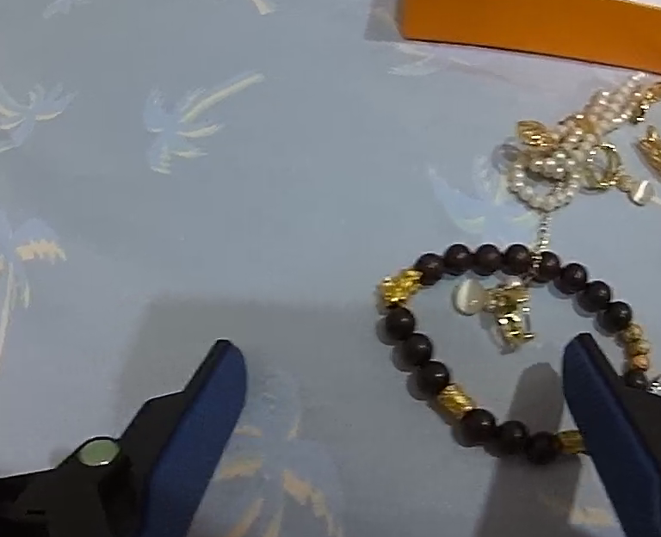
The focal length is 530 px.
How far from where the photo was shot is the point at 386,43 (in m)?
0.19

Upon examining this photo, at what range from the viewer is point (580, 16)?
0.16 meters

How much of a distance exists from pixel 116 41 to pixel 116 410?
0.520 feet

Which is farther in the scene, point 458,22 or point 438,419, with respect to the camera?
point 458,22

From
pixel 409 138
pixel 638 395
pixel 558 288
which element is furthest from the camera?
pixel 409 138

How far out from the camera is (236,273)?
14.4 cm

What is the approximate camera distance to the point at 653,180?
0.15m

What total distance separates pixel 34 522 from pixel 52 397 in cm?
6.5

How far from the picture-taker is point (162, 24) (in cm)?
20.6

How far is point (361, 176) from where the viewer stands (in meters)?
0.16

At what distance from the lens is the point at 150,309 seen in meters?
0.14

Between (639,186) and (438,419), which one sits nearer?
(438,419)

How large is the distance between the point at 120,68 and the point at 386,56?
0.352ft

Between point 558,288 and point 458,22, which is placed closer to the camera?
point 558,288

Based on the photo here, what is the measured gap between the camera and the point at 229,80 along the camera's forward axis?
7.24 inches

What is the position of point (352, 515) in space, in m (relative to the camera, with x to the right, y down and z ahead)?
(0.003, 0.056, 0.111)

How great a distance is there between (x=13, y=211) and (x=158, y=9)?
0.12 metres

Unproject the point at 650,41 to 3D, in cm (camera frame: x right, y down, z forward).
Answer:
(12.2, -8.5, 16.2)

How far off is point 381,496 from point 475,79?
0.14 metres

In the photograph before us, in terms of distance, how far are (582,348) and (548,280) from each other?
36mm

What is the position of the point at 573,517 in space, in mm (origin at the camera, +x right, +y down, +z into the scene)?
(54, 61, 105)

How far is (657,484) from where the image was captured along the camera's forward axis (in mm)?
65

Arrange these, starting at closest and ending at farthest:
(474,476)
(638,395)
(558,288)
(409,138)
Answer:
(638,395) → (474,476) → (558,288) → (409,138)
